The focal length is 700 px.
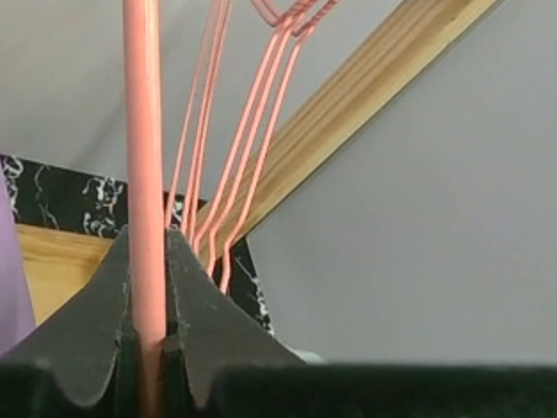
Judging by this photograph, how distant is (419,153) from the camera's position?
0.913 m

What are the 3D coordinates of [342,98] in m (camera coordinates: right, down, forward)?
(0.048, -0.085, 0.538)

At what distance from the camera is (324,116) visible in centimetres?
54.9

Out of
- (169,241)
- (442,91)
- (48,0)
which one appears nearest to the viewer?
(169,241)

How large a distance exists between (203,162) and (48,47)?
32.2 centimetres

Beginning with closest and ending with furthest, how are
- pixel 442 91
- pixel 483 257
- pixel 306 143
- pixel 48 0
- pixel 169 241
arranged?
pixel 169 241 < pixel 306 143 < pixel 48 0 < pixel 483 257 < pixel 442 91

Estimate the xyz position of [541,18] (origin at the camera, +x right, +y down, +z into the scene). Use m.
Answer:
(0.294, -0.217, 0.823)

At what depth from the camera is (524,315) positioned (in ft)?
2.555

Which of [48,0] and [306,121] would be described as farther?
[48,0]

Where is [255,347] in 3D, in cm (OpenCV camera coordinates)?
(-0.3, 1.7, 8.7)

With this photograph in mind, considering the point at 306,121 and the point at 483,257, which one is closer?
the point at 306,121

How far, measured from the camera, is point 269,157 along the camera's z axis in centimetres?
58.9

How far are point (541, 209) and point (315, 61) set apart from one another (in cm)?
31.8

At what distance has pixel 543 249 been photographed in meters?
0.775

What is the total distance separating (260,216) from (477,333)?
1.090 ft

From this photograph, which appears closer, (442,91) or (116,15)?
(116,15)

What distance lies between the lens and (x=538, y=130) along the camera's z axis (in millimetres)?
803

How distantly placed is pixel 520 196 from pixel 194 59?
398 millimetres

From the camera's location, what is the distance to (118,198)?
3.147 ft

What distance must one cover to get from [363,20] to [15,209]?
49.2cm

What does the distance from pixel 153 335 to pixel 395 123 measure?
88.3 centimetres

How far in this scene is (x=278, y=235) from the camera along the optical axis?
42.30 inches

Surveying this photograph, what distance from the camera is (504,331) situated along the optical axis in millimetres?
791
